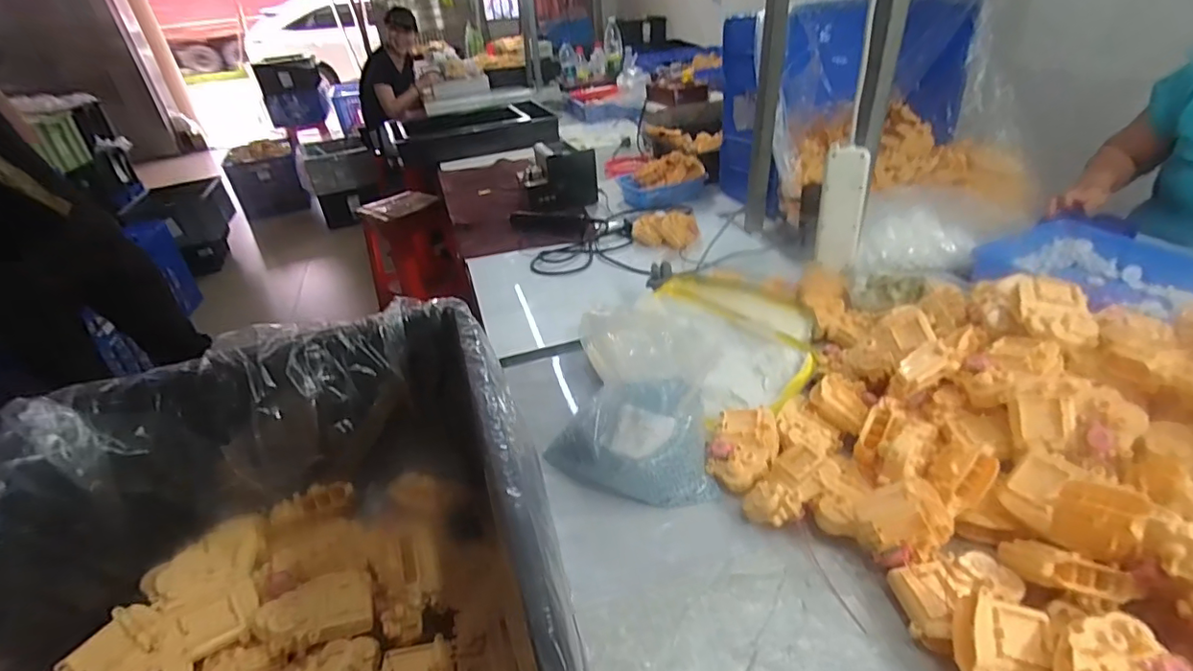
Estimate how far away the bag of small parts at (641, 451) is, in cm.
59.1
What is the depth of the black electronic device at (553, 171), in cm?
138.1
